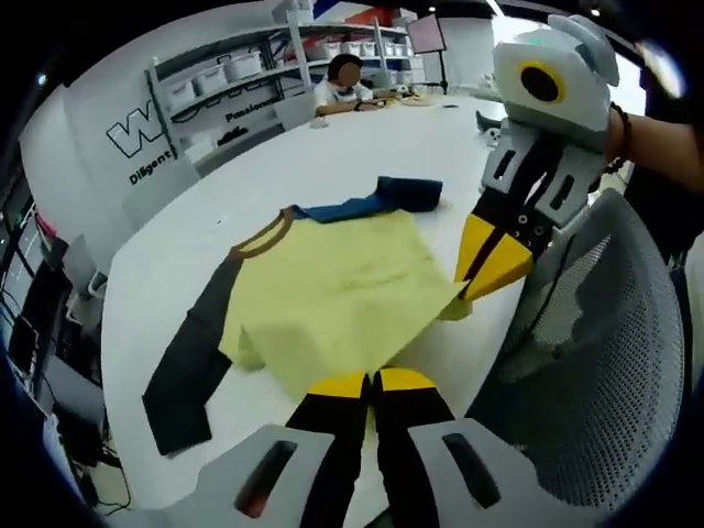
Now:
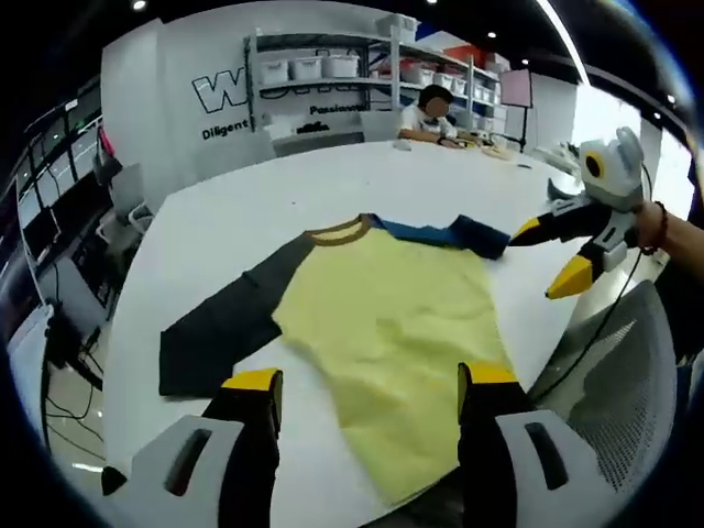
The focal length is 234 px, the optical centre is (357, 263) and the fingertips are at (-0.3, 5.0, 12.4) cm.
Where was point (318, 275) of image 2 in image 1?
[253, 288]
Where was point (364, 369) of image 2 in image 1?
[315, 366]
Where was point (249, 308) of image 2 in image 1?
[202, 345]
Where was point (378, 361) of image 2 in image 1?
[327, 353]
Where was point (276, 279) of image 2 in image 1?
[216, 308]
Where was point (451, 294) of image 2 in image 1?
[385, 258]
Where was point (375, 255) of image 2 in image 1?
[303, 247]
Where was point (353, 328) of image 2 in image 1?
[295, 330]
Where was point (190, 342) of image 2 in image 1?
[167, 397]
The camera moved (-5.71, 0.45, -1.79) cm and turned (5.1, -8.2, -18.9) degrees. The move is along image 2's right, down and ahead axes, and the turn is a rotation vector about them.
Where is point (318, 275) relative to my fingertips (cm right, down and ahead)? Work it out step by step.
In image 1: (253, 288)
Lens distortion: too large to triangulate
Depth by eye ≈ 34.8 cm
Right of the camera = (x − centre x) × depth / focal length = (318 − 357) × 34.8 / 234 = -5.8 cm
Down from the camera = (y − centre y) × depth / focal length = (275 − 263) × 34.8 / 234 = 1.8 cm
From the fingertips = (right, down, depth) − fingertips = (-5.8, 1.8, 34.8) − (-0.3, 5.0, 12.4) = (-5.5, -3.2, 22.4) cm
Between the fingers? no
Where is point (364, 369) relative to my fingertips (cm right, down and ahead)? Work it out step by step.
In image 1: (315, 366)
Lens distortion: too large to triangulate
Depth by eye ≈ 23.0 cm
Right of the camera ≈ 0.8 cm
Down from the camera ≈ 11.2 cm
From the fingertips = (right, down, depth) − fingertips = (0.8, 11.2, 23.0) − (-0.3, 5.0, 12.4) = (1.1, 6.2, 10.6) cm
Between the fingers? no
